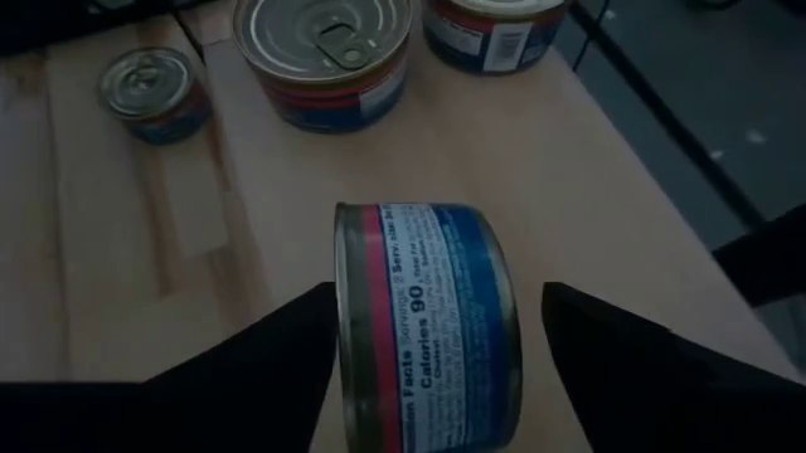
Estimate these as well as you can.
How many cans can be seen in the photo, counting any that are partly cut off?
Four

How much do the fingers need to go left or right to get in line with the on-edge tin at (426, 320), in m? Reply in plain English.
Maybe 0.006 m to the left.

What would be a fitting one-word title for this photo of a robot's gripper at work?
Grasping

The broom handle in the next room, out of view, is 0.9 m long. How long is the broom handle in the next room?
0.9 m

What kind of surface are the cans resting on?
A light wooden tabletop

